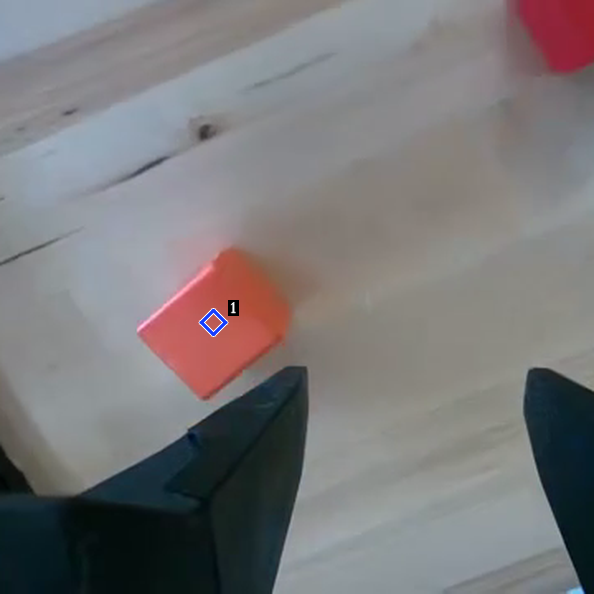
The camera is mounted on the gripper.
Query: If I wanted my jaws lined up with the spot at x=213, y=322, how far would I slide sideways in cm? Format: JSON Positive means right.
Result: {"right_cm": -5.6}
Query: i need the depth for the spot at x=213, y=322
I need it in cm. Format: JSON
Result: {"answer_cm": 14.8}
